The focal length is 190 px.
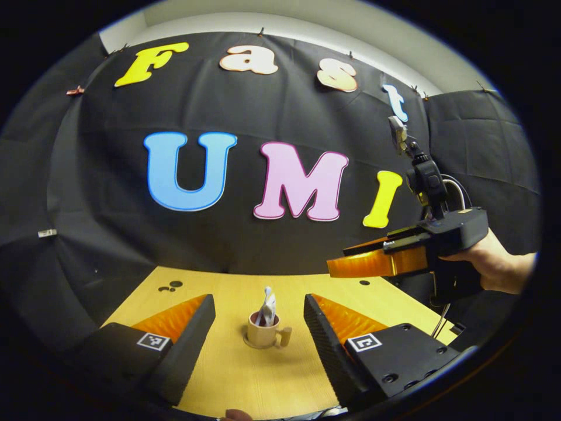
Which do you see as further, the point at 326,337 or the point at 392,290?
the point at 392,290

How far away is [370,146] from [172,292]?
3.419ft

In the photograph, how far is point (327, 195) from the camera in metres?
0.724

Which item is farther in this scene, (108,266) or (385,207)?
(385,207)

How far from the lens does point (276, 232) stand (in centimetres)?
72.6

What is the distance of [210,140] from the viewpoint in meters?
0.564

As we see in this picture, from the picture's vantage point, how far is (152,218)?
1.957ft

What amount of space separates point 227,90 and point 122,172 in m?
0.519

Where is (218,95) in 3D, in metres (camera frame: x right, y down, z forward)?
(-0.210, -0.479, 0.528)

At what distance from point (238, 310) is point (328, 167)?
0.673 metres

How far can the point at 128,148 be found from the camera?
1.564ft

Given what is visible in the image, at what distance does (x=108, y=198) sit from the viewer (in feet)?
1.601

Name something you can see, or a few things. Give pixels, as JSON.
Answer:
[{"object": "table", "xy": [250, 380]}]

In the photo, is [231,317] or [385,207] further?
[385,207]

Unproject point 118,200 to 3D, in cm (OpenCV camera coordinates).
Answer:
(-60.7, -4.7, 50.9)

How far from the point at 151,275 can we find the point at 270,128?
81.3 cm

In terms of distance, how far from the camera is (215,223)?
66.4 centimetres

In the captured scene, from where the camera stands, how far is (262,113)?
0.588 meters
